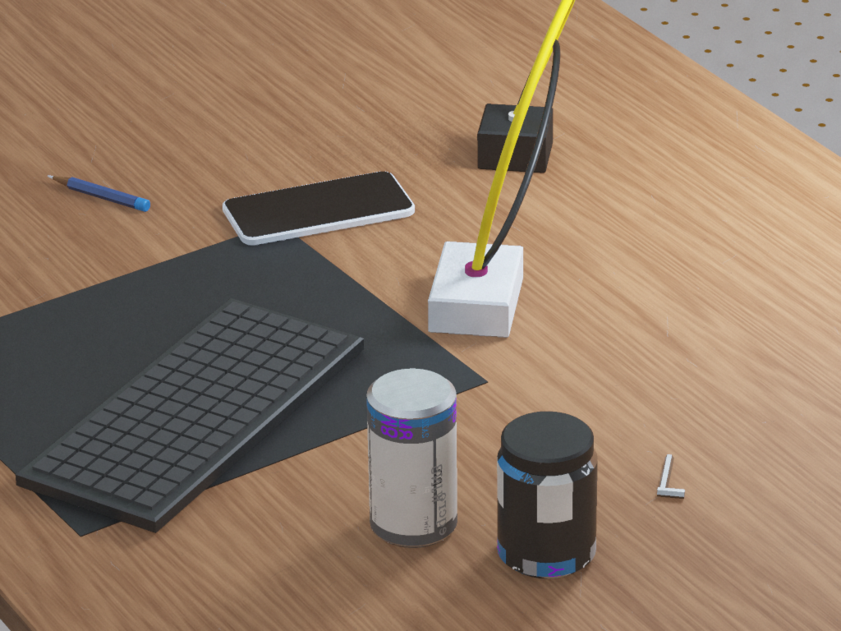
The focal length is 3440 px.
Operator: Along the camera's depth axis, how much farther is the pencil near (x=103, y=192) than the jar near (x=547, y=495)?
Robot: about 0.54 m
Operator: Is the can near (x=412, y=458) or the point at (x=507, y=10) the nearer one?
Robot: the can near (x=412, y=458)
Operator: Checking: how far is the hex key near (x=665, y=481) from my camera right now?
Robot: about 2.64 m
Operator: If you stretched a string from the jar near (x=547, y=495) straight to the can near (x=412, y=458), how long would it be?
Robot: about 0.11 m
